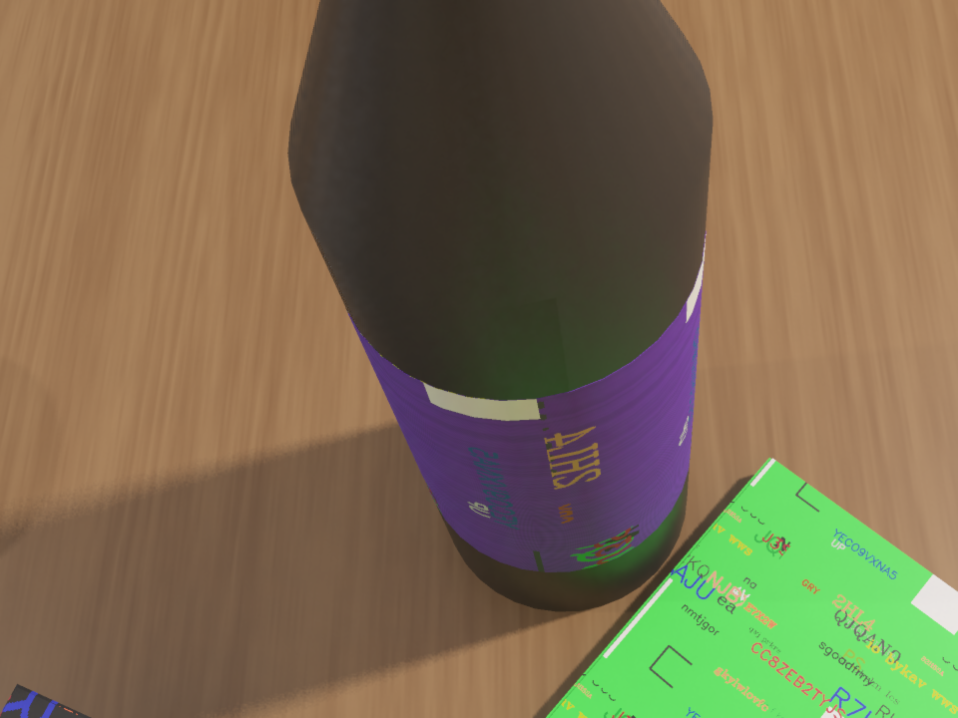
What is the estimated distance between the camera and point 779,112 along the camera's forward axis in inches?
17.13

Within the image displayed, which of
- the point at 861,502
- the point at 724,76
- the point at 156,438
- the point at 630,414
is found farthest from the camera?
the point at 724,76

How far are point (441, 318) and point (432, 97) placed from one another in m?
0.043

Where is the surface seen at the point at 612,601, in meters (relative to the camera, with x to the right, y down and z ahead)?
(0.040, 0.073, 0.362)

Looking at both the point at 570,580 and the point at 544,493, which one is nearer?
the point at 544,493

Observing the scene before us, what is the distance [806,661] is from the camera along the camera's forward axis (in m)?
0.336

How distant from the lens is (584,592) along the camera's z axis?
1.137 feet

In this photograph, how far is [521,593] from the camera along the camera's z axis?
354mm

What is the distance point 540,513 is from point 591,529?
20 millimetres

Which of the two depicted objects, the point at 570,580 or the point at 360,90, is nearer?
the point at 360,90

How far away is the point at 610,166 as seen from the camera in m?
0.188

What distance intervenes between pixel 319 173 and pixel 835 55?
0.300 meters

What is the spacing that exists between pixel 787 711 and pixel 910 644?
39 mm

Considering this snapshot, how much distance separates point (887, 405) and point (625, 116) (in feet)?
0.742

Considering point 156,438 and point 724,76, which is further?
point 724,76

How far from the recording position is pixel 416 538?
0.379 m

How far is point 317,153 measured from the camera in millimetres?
199

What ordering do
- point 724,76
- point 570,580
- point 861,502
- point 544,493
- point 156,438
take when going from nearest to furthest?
1. point 544,493
2. point 570,580
3. point 861,502
4. point 156,438
5. point 724,76

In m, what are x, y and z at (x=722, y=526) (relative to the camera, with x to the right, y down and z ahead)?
(0.072, 0.049, 0.356)

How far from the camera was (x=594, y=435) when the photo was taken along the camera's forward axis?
25.1 centimetres

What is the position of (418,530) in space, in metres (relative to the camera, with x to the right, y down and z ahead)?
(-0.019, 0.054, 0.380)

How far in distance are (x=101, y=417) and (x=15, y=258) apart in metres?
0.080

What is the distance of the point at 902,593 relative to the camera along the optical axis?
0.341 meters
